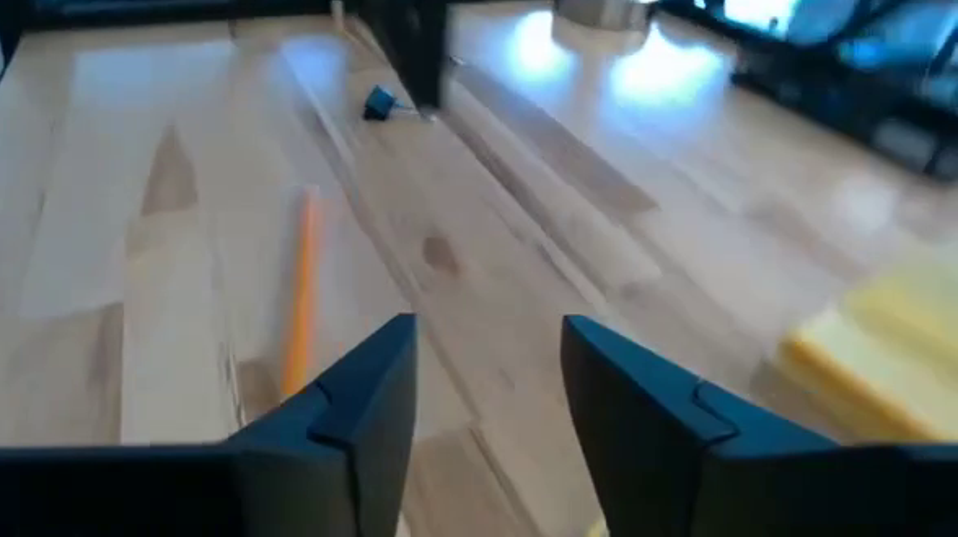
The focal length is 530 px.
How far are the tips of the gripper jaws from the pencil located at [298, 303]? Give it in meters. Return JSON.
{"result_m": 0.164}

